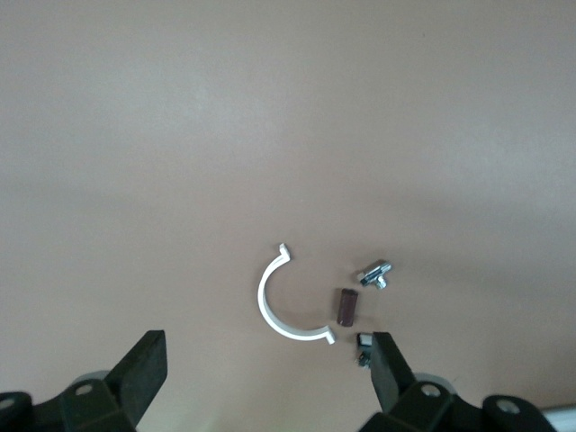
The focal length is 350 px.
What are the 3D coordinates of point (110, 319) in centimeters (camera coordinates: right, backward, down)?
(-34.9, -66.9, 19.3)

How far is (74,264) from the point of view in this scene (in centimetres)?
65.1

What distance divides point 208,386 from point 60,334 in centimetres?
30.9

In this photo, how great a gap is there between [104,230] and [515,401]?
2.181ft

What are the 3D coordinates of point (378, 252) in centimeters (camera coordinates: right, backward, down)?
(15.3, -60.8, 5.7)

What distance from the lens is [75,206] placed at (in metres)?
0.629

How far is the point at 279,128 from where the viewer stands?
578 millimetres

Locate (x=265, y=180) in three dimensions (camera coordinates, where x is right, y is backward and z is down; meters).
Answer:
(-0.042, -0.597, -0.067)

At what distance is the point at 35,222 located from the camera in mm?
639

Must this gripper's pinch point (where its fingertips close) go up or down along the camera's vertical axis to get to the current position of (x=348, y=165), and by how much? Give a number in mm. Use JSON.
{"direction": "up", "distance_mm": 154}

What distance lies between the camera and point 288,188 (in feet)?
1.959

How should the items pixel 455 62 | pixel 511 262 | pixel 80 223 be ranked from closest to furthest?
pixel 455 62 < pixel 511 262 < pixel 80 223

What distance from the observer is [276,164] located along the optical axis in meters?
0.590

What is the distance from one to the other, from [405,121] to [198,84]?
1.129ft

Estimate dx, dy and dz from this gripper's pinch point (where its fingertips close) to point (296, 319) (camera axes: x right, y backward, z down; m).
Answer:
(0.021, -0.479, 0.122)

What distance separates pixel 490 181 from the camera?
22.51 inches

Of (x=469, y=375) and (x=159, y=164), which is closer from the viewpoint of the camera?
(x=159, y=164)

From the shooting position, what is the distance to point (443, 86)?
548 millimetres

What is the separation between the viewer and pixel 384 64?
1.797 feet

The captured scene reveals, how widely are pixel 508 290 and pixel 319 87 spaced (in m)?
0.476

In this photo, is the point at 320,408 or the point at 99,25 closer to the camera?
the point at 99,25

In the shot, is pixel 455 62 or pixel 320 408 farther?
pixel 320 408

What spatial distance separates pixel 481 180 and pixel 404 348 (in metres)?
0.328

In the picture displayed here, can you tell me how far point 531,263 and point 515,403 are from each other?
588mm

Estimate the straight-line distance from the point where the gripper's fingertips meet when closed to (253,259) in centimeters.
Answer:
46.5

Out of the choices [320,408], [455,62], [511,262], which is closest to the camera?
[455,62]

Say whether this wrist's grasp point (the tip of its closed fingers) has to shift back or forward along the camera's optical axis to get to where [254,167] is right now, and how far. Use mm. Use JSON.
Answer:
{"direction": "forward", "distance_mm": 429}
